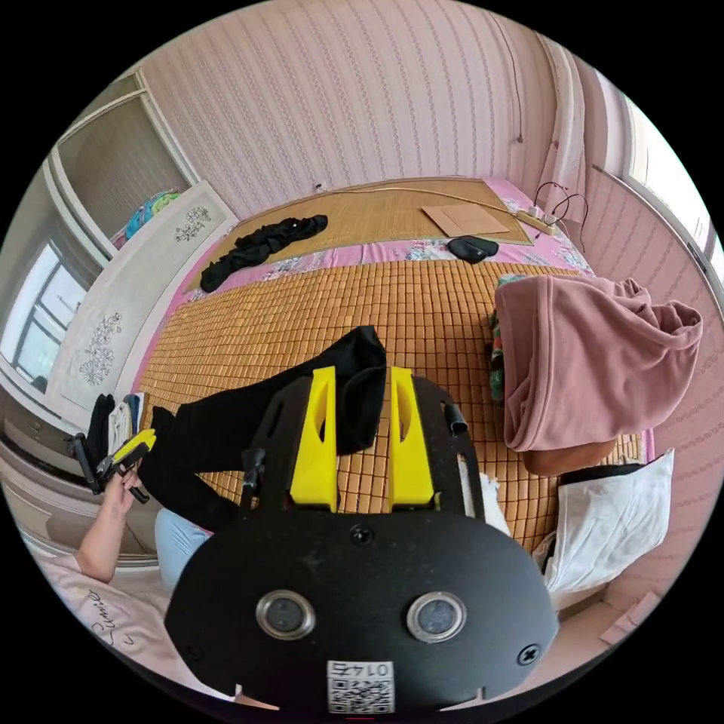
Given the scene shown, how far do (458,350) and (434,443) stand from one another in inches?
14.62

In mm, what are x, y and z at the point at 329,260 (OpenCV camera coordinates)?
(-113, -360, 636)

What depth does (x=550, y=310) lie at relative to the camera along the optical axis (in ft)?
0.529

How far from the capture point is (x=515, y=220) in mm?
566

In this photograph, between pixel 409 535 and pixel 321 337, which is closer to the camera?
pixel 409 535

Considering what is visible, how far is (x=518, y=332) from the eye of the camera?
218 millimetres

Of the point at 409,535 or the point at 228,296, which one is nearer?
the point at 409,535

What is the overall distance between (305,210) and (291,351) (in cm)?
95.2

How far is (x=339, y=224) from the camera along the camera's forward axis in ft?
2.470

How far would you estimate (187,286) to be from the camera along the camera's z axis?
91.5 cm

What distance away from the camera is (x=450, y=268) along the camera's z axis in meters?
0.506

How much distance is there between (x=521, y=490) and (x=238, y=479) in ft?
1.813

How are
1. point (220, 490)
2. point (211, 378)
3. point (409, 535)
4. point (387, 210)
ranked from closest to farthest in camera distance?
1. point (409, 535)
2. point (220, 490)
3. point (211, 378)
4. point (387, 210)

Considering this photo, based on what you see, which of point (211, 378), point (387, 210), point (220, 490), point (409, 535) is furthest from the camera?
point (387, 210)

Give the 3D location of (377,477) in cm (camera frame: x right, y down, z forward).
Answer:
(2.2, 18.1, 33.1)

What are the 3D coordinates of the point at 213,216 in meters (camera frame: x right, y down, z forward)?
(-1.052, -1.063, 1.007)

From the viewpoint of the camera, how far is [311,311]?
539 mm

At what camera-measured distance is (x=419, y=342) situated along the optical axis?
1.406 ft

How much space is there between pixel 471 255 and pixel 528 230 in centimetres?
35.9

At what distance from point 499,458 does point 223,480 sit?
1.862 feet

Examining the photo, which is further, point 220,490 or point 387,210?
point 387,210

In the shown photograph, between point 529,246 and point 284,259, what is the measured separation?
876 millimetres

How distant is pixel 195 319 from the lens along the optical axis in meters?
0.706
